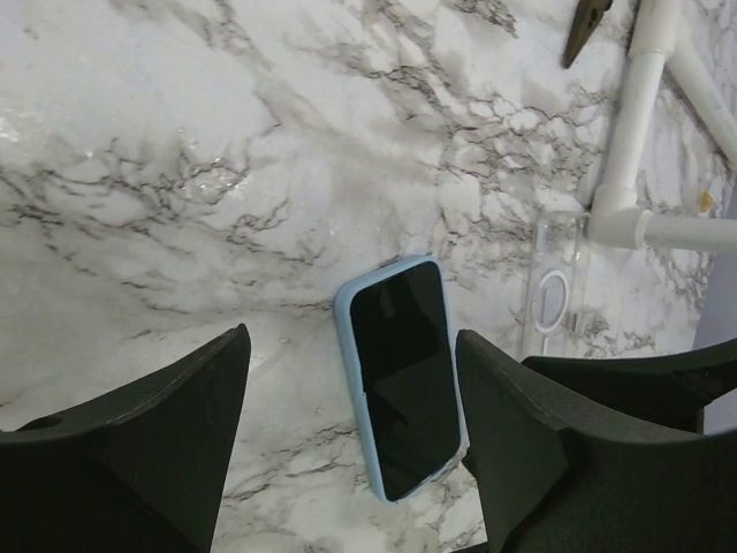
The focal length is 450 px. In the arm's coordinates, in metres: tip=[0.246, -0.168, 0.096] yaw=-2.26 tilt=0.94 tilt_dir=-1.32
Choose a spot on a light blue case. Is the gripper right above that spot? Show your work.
Light blue case: at (343, 298)
Where the gripper would land: (246, 300)
Error right in the picture ~ 0.050 m
Error up in the picture ~ -0.004 m
Picture right, in the arm's axes = (cos(yaw), sin(yaw)) = (cos(-2.26), sin(-2.26)) = (-0.636, -0.772)
Picture up, in the arm's axes = (-sin(yaw), cos(yaw)) = (0.772, -0.636)
Move = error right * picture right + error up * picture up = 0.050 * (-0.636, -0.772) + (-0.004) * (0.772, -0.636) = (-0.035, -0.036) m
Target = tip + move = (0.246, -0.168) + (-0.035, -0.036) = (0.211, -0.204) m
Length of the move = sqrt((-0.035)**2 + (-0.036)**2) = 0.050 m
Lined up (within 0.02 m)? 0.050 >= 0.02, so no
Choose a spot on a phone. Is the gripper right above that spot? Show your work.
Phone: at (389, 310)
Where the gripper would land: (246, 300)
Error right in the picture ~ 0.078 m
Error up in the picture ~ -0.013 m
Picture right, in the arm's axes = (cos(yaw), sin(yaw)) = (cos(-2.26), sin(-2.26)) = (-0.636, -0.772)
Picture up, in the arm's axes = (-sin(yaw), cos(yaw)) = (0.772, -0.636)
Move = error right * picture right + error up * picture up = 0.078 * (-0.636, -0.772) + (-0.013) * (0.772, -0.636) = (-0.060, -0.052) m
Target = tip + move = (0.246, -0.168) + (-0.060, -0.052) = (0.186, -0.220) m
Length of the move = sqrt((-0.060)**2 + (-0.052)**2) = 0.079 m
Lined up (within 0.02 m)? 0.079 >= 0.02, so no
